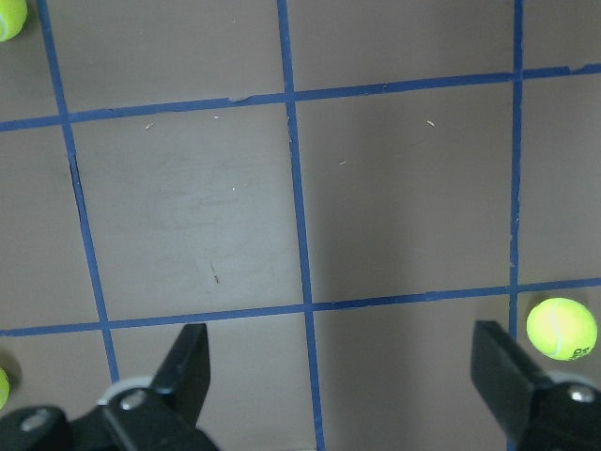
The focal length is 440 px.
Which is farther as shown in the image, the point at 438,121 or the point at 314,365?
the point at 314,365

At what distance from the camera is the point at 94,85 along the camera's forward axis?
0.46 metres

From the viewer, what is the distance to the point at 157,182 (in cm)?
47.9

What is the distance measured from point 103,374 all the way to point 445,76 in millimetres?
519

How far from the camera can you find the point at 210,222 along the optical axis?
0.49 m

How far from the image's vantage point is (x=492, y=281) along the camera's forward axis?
0.51 meters

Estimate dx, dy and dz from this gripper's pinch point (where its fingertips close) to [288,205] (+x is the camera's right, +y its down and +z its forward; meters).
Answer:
(-0.033, -0.059, 0.327)

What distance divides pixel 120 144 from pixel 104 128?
0.075ft

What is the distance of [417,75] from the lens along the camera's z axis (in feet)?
1.50

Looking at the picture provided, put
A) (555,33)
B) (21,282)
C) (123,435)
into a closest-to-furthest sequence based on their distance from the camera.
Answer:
(123,435) → (555,33) → (21,282)

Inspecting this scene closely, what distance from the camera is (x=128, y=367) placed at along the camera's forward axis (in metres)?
0.53

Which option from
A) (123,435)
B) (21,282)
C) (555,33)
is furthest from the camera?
(21,282)

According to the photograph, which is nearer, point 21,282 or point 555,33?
point 555,33

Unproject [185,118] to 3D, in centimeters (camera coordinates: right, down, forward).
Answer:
(-13.0, -11.1, 46.4)

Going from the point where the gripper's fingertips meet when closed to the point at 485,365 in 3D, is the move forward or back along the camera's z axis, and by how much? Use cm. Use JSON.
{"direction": "back", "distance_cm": 2.7}

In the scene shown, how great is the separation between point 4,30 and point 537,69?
1.732 ft

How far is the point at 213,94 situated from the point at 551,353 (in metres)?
0.45

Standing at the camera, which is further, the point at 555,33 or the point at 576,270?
the point at 576,270

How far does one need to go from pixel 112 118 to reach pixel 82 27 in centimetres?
9.3

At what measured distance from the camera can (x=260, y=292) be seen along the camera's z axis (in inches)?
20.00

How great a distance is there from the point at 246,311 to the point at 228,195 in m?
0.14

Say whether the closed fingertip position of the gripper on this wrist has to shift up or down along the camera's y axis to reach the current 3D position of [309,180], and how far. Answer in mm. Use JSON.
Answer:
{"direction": "up", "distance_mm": 86}

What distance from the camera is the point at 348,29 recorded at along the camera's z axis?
44.8cm

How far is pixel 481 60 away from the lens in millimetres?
456

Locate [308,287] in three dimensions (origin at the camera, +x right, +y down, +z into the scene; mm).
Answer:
(0, 74, 507)

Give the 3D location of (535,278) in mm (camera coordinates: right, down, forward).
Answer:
(264, 63, 508)

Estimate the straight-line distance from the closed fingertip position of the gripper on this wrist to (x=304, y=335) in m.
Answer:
0.37
